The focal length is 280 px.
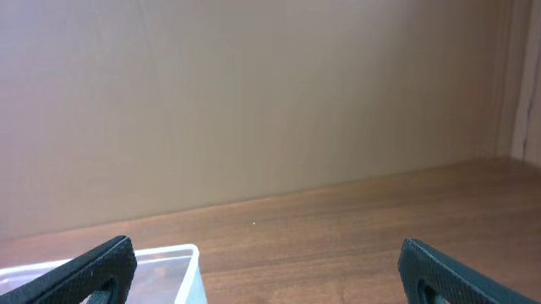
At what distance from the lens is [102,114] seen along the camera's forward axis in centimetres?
60.2

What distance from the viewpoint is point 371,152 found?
63.5 centimetres

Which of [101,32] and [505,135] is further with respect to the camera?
[505,135]

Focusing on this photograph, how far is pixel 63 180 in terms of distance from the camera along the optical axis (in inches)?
25.70

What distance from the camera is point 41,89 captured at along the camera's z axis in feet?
1.915

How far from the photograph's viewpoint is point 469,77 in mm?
581

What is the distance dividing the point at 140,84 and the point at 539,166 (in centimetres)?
85.8

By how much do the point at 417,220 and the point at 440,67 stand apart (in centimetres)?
33.2

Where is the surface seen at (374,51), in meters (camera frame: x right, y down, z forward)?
(0.221, -0.207, 0.564)

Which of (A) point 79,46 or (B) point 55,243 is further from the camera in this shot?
(B) point 55,243

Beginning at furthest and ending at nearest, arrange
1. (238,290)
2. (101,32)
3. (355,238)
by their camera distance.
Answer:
(101,32) → (355,238) → (238,290)

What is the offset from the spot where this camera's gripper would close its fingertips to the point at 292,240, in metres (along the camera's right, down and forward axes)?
(0.045, 0.125, 0.395)

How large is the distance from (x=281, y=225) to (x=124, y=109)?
419 millimetres

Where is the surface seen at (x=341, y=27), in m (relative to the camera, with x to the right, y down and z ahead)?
(0.147, -0.249, 0.549)

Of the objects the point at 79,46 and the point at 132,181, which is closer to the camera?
the point at 79,46

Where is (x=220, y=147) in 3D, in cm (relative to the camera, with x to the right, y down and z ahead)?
(-10.9, -0.8, 62.9)

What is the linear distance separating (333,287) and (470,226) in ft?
0.832

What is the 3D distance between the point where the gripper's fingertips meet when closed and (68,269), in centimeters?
5.7

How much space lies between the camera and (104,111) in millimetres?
599

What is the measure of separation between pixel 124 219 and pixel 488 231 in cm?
75.2

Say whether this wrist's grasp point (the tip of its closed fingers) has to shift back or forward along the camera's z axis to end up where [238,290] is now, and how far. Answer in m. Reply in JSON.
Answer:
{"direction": "forward", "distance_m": 0.307}

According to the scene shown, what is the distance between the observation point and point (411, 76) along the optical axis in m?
0.581

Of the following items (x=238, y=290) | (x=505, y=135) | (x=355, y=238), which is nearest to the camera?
(x=238, y=290)

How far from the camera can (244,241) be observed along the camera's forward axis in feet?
1.682

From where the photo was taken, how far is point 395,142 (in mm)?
628

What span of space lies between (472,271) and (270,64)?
1.792 feet

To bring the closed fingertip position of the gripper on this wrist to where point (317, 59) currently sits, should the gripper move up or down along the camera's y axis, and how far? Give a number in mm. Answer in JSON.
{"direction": "up", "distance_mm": 225}
